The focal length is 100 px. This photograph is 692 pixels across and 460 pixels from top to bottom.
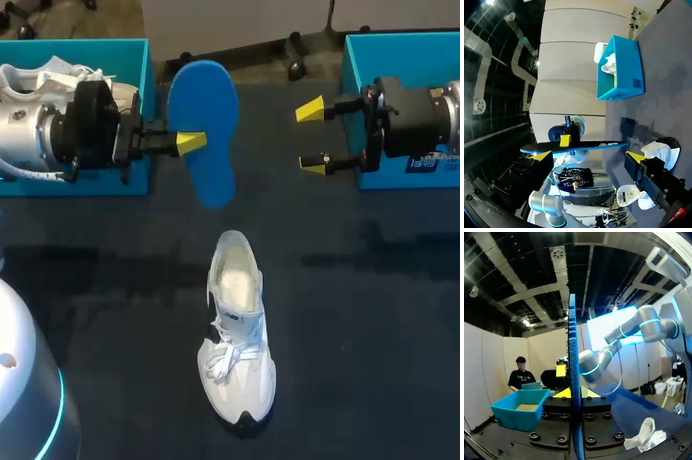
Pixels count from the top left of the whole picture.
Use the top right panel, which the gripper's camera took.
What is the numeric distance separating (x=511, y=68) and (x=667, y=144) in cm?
537.9

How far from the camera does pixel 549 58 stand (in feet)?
5.660

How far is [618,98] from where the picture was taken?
0.567 m

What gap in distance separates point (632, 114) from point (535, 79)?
252.56 inches

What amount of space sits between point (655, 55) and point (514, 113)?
544.6 centimetres

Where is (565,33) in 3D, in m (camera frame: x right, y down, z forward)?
(-0.284, -1.534, 1.446)

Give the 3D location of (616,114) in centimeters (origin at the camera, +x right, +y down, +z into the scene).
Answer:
(27.8, 0.4, 68.2)

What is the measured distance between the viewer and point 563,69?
183.0 cm

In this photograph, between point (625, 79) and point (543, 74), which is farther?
point (543, 74)

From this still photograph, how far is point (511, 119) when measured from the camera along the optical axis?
13.755 ft

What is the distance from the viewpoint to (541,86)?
1.855 metres

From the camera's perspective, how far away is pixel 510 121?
4100 millimetres

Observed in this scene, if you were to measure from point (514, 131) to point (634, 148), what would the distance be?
5.387 meters

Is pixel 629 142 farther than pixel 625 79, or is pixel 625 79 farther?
pixel 629 142

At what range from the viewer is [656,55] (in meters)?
0.251

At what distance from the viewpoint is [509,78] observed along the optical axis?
12.221 feet

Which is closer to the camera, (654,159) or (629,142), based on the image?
(654,159)
